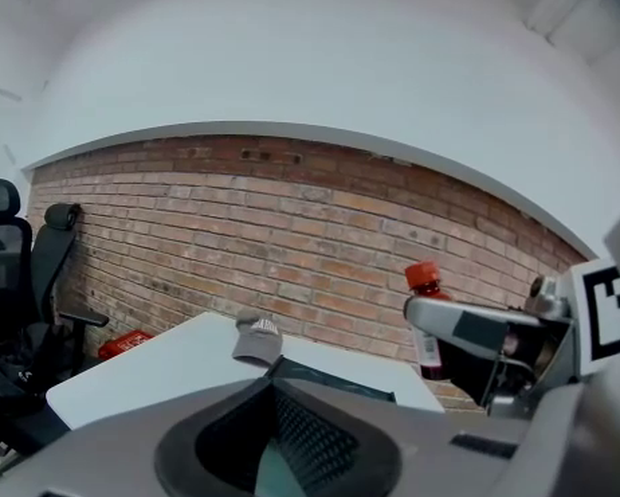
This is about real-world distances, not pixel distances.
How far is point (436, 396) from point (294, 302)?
2.402ft

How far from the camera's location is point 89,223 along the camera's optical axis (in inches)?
29.17

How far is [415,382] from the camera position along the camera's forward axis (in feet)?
1.78

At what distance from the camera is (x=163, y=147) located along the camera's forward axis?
2.424ft

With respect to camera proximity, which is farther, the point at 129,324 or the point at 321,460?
the point at 129,324

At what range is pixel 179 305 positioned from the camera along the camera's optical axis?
70.3 cm

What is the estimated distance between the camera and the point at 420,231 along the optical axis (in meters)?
0.70

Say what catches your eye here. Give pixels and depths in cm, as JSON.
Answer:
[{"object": "bottle", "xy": [422, 274], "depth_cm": 17.4}]

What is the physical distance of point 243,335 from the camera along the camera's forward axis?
503mm

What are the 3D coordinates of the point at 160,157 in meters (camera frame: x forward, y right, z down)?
(0.738, -0.647, -0.439)

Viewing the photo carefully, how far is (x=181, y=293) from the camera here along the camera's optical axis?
0.70 meters

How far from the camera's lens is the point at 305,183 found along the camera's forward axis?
2.340 feet

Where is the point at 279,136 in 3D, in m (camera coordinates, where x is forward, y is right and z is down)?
(0.676, -0.093, -0.395)

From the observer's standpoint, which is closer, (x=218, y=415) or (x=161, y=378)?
(x=218, y=415)

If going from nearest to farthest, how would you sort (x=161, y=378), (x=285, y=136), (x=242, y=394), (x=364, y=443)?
(x=364, y=443)
(x=242, y=394)
(x=161, y=378)
(x=285, y=136)

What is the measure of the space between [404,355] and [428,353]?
66.3cm

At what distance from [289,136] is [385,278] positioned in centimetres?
58.3

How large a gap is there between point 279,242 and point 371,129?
0.46 metres
